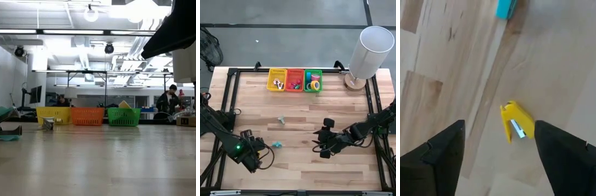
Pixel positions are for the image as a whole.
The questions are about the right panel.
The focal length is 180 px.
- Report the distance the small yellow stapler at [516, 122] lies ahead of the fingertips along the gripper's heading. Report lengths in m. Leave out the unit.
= 0.062
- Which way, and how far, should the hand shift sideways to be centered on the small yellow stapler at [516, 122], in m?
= right: 0.023
